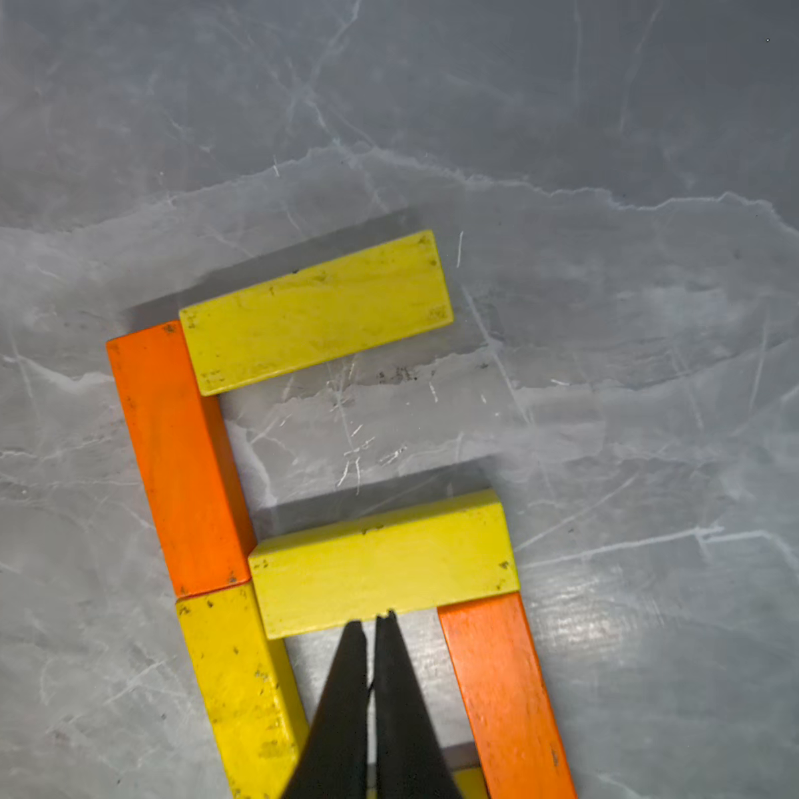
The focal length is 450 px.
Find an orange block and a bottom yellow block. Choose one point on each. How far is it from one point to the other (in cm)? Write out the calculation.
Orange block: pixel (175, 420), depth ≈ 15.7 cm
Bottom yellow block: pixel (242, 664), depth ≈ 16.1 cm
Gap across the image ≈ 8.5 cm
Depth gap = 16.1 - 15.7 = 0.4 cm
Distance = √(gap across the image² + depth gap²) = √(8.5² + 0.4²) = 8.5 cm
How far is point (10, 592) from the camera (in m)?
0.184
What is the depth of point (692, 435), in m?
0.156
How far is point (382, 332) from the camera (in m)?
0.148
